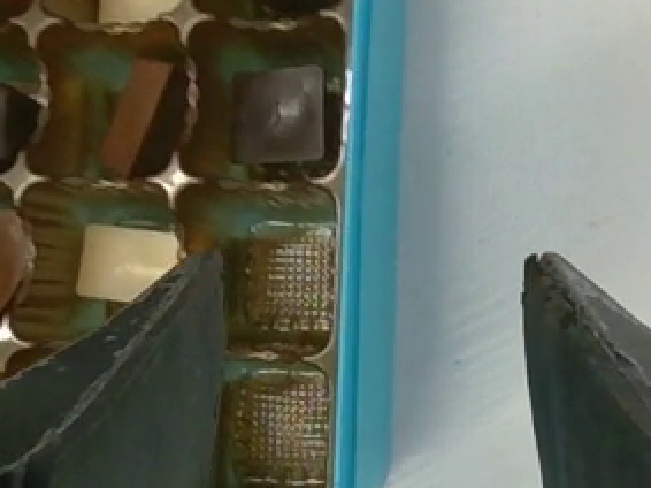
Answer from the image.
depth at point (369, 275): 24.7 centimetres.
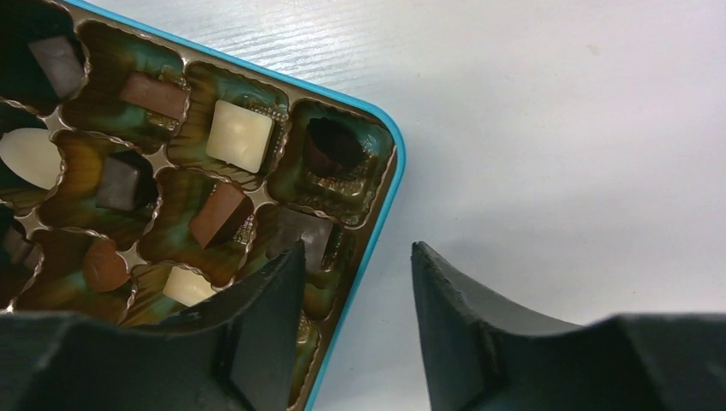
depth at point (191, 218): 17.4 centimetres.
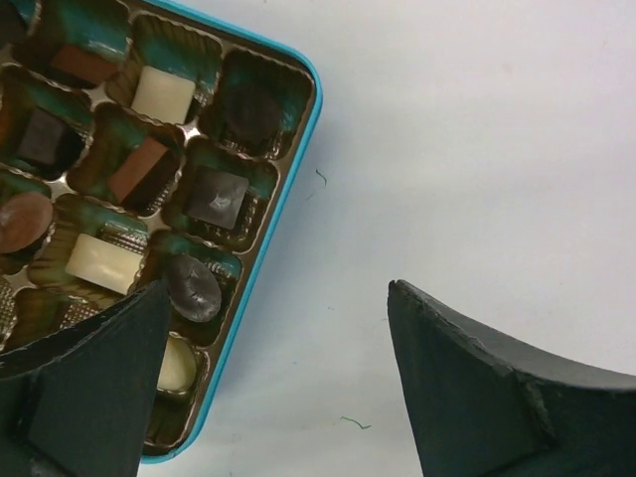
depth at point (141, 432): 11.3 centimetres.
